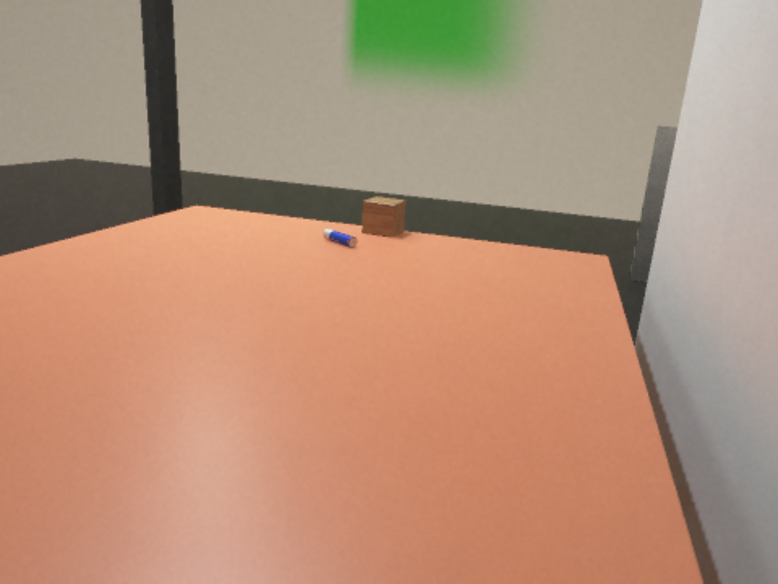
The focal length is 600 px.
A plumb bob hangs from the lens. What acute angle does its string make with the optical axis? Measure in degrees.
About 72 deg.

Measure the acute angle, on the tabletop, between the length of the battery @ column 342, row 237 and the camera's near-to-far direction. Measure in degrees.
About 45 deg.

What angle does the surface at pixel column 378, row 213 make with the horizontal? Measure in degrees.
About 90 deg.

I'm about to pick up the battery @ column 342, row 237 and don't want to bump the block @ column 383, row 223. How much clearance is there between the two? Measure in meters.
About 0.073 metres.

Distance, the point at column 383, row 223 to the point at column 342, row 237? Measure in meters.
About 0.109 metres.

